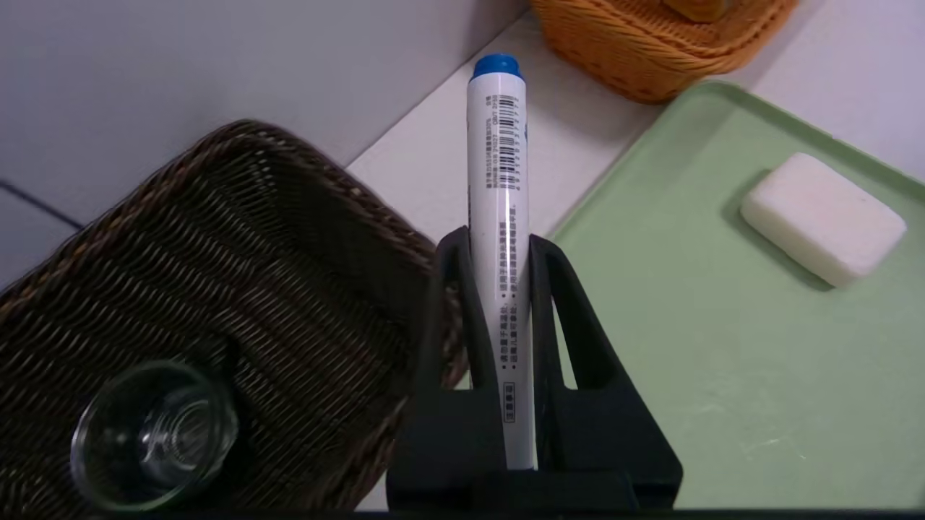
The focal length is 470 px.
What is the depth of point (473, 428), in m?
0.073
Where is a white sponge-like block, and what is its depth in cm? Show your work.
Location: (817, 215)
Edge pixels: (793, 259), (849, 180)
Size in pixels = √((849 − 793)² + (259 − 180)²) = 97 px
Real size ≈ 6.5 cm
Distance = focal length × real size / size in pixels = 470 × 6.5 / 97 = 31.5 cm
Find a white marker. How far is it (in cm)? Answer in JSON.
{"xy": [496, 113], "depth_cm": 11.6}
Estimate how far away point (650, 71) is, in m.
0.339
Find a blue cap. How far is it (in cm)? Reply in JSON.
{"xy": [506, 63], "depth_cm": 11.9}
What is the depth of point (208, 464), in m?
0.246
